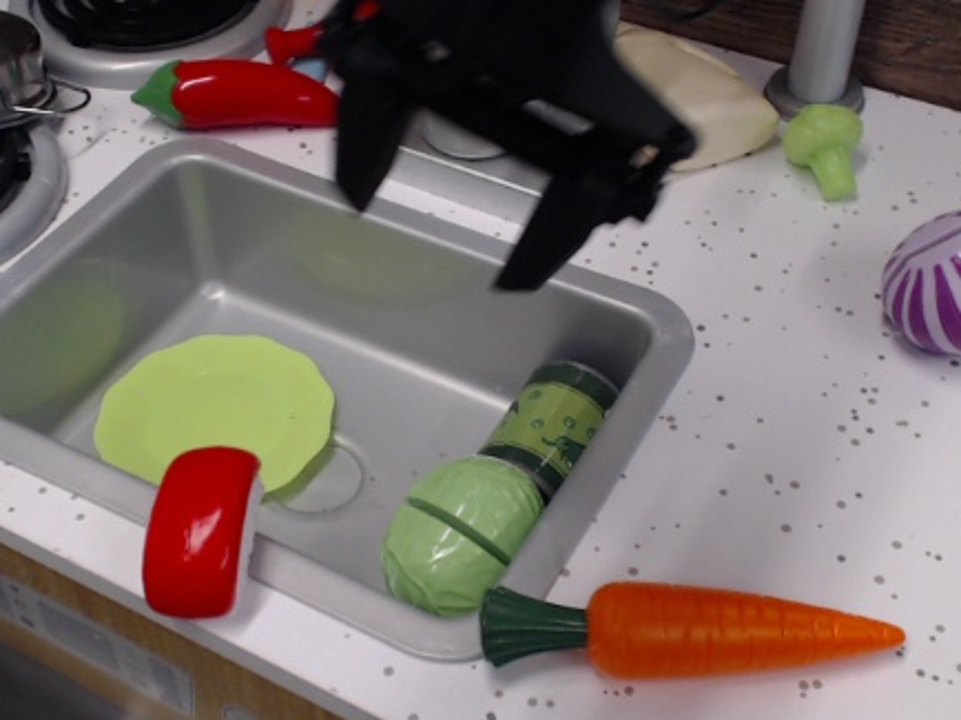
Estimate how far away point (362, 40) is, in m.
0.34
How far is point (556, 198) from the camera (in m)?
0.35
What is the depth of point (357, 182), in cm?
37.0
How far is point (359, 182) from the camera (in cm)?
37.0
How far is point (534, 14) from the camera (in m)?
0.31
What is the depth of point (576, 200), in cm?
34.4
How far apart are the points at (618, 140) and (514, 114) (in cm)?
2.8
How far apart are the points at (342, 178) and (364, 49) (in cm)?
4.2
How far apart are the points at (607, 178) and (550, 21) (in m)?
0.05
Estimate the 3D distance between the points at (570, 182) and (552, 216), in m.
0.01
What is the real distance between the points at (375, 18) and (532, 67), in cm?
4.7
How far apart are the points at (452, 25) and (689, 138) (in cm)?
6.5
